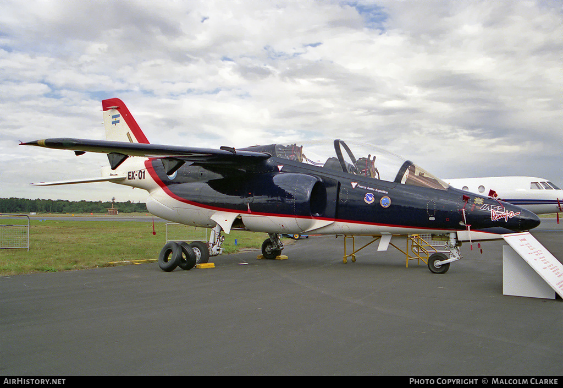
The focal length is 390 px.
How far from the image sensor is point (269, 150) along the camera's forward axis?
34.2 feet

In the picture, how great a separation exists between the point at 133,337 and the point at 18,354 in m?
1.01

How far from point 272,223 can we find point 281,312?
4697 millimetres

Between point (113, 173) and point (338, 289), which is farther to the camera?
point (113, 173)

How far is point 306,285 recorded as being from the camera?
7359mm

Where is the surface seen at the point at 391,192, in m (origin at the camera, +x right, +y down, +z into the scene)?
(2.52, -0.03, 8.84)

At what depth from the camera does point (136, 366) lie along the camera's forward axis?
10.7 feet

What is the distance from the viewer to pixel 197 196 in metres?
10.9

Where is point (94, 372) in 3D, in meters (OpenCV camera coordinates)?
(-1.52, 1.45, 3.14)

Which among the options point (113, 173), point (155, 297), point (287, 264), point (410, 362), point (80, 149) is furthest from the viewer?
point (113, 173)

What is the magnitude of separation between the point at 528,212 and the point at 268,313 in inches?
243

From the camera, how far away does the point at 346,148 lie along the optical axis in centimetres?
953

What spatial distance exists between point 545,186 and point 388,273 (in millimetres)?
19431

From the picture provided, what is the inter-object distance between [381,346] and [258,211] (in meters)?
6.42

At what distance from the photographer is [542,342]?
3885 mm

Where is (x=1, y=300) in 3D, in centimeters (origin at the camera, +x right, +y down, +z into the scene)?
(-435, 165, 603)

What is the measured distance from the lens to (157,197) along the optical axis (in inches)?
466

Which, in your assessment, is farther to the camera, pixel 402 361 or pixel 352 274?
pixel 352 274

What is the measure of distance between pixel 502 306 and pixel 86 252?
12.2 meters

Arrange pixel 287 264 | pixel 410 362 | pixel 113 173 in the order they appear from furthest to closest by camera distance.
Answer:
pixel 113 173 → pixel 287 264 → pixel 410 362

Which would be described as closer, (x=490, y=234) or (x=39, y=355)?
(x=39, y=355)

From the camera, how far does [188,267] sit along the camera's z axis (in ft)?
31.7

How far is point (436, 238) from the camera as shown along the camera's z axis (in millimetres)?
8992
